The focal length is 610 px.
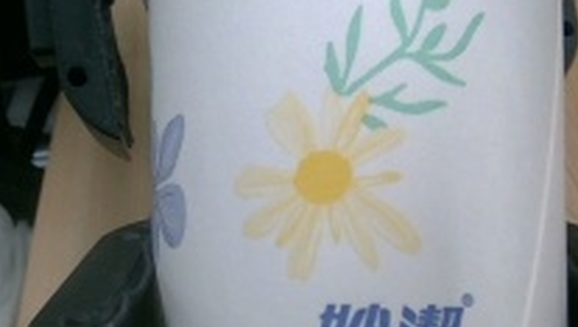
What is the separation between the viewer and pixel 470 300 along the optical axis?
0.229 feet

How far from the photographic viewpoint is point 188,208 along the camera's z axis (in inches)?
3.09

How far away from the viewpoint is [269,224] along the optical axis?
0.07 m

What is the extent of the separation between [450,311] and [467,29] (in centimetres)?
3.3

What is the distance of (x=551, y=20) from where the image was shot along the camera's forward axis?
81 mm

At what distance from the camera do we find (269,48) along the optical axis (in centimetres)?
7.4

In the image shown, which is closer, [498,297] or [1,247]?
[498,297]

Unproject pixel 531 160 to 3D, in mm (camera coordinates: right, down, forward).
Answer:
(30, 0, 75)

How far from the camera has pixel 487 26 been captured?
0.07 meters

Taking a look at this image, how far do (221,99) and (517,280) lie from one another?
4.3 centimetres

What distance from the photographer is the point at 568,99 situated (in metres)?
0.31

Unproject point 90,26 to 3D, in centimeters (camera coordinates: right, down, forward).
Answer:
(-6.1, -4.1, 19.2)

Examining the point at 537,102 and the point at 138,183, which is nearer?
the point at 537,102

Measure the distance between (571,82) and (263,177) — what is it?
11.36 inches

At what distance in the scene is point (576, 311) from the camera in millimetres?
80

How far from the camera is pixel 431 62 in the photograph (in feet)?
0.24

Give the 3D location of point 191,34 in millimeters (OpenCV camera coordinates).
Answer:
(-12, -16, 80)

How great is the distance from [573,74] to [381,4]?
28.6 cm

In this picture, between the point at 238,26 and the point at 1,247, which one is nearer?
the point at 238,26

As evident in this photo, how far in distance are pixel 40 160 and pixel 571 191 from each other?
28.8cm
